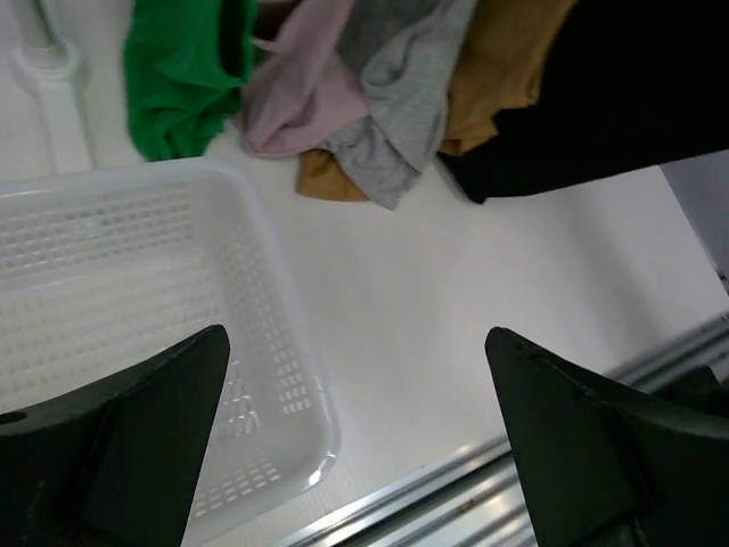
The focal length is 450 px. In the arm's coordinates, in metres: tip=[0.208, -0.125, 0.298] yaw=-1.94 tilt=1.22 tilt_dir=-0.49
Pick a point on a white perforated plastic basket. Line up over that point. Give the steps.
White perforated plastic basket: pixel (286, 376)
Going straight down, the gripper lands at: (261, 394)
Error right in the image ≈ 0.013 m
Error up in the image ≈ 0.011 m
Image right, in the arm's axes = (cos(yaw), sin(yaw)) = (cos(-1.94), sin(-1.94)) = (-0.361, -0.933)
Image up, in the arm's axes = (-sin(yaw), cos(yaw)) = (0.933, -0.361)
Move = error right · image right + error up · image up = 0.013 · (-0.361, -0.933) + 0.011 · (0.933, -0.361) = (0.006, -0.016) m
Goal = tip + move = (0.208, -0.125) + (0.006, -0.016) = (0.214, -0.141) m
Distance to move = √(0.006² + (-0.016)²) = 0.017 m
Lined up already (within 0.02 m)? 0.017 < 0.02, so yes
